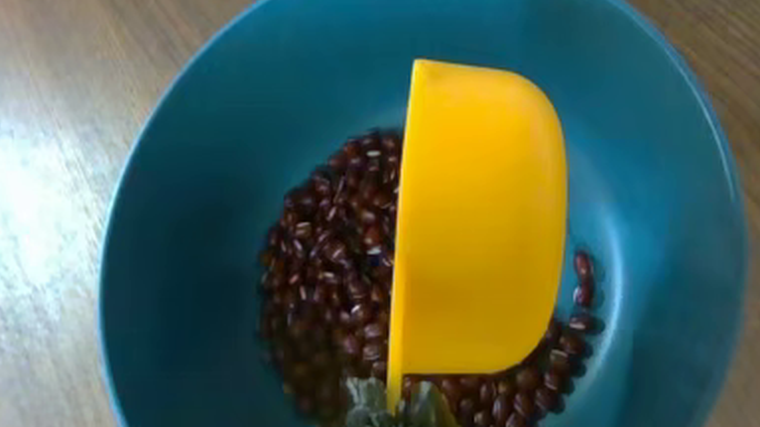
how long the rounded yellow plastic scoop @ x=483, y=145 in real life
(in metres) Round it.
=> 0.05 m
